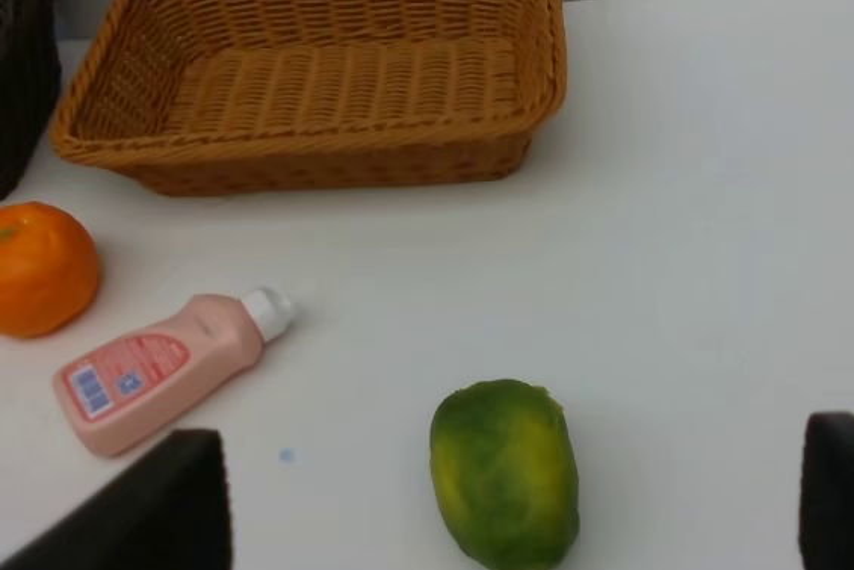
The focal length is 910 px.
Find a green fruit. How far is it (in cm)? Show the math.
Location: (502, 477)
Edge pixels: (436, 493), (574, 465)
Size in pixels = √((574 - 436)² + (493 - 465)²) = 141 px
Actual size ≈ 5.6 cm
Depth = focal length × actual size / size in pixels = 910 × 5.6 / 141 = 36.1 cm
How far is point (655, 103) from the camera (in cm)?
59.5
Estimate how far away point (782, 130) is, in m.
0.563
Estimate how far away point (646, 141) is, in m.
0.571
